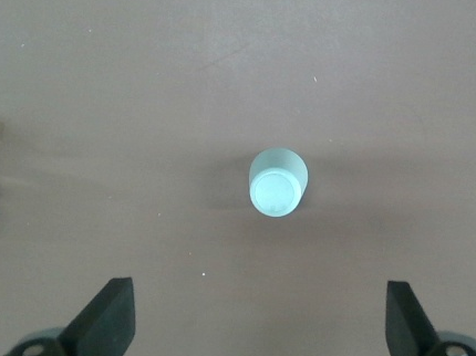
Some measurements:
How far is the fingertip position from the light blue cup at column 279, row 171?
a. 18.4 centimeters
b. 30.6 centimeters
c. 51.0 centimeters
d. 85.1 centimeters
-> b
